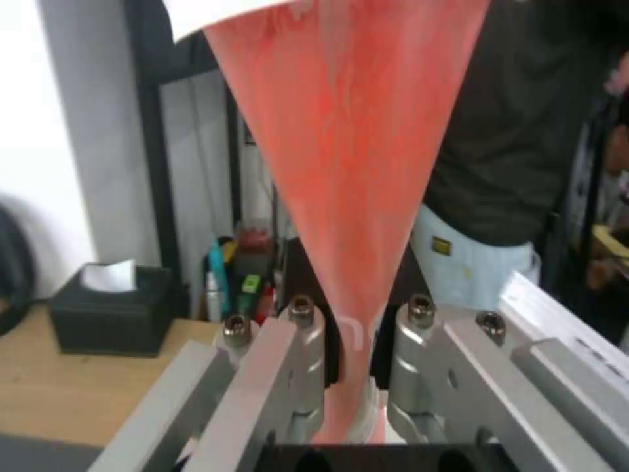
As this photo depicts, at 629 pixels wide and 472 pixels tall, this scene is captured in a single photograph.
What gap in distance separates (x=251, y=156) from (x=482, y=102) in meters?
1.114

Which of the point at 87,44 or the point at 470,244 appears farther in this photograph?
the point at 470,244

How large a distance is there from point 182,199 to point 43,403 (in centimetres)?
53.0

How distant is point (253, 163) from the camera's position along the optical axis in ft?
5.075

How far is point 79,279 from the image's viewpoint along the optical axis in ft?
2.157

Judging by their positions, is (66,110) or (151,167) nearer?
(66,110)

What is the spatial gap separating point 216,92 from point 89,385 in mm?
773

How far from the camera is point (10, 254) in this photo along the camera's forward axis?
2.035 ft

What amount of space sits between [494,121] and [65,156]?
870mm

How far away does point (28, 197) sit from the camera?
64.2 cm

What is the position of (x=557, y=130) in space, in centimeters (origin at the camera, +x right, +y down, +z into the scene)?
(49.9, -16.3, 64.6)

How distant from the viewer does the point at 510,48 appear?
0.612 m

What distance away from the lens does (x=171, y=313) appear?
0.717 meters

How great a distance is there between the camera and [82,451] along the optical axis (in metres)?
0.503

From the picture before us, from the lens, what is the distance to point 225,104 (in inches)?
45.35

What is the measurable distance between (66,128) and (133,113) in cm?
17.1

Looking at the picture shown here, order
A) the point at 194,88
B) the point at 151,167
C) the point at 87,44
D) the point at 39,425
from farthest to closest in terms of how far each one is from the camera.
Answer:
the point at 194,88 > the point at 151,167 > the point at 87,44 > the point at 39,425

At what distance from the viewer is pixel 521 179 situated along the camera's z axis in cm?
68.5

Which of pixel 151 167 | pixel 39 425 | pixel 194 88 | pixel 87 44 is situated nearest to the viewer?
pixel 39 425

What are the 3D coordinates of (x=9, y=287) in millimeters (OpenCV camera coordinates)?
(-635, 80, 649)

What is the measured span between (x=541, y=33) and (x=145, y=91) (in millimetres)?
791

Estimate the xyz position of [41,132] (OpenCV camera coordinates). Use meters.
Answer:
(-0.512, -0.146, 0.584)
